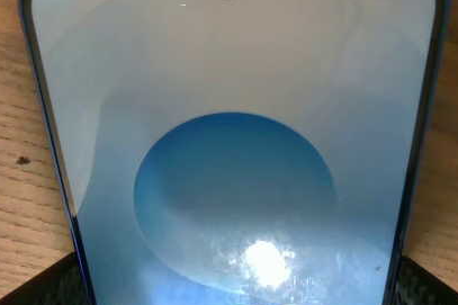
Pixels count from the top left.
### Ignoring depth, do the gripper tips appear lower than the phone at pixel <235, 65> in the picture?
yes

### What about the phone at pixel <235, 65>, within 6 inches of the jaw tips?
yes

